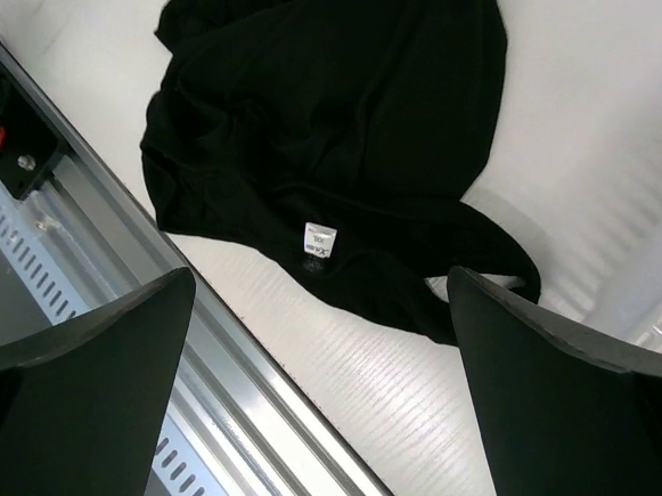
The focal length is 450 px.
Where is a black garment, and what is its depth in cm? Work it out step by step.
Position in the image: (329, 96)
Endpoints: (142, 145), (489, 145)
Size in the image = 489 - 142 = 347 px
Actual size: about 21.7 cm
Depth = focal length * actual size / size in the image = 450 * 21.7 / 347 = 28.1 cm
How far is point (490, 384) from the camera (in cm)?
11.4
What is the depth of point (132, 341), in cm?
10.5
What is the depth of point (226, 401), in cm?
31.9
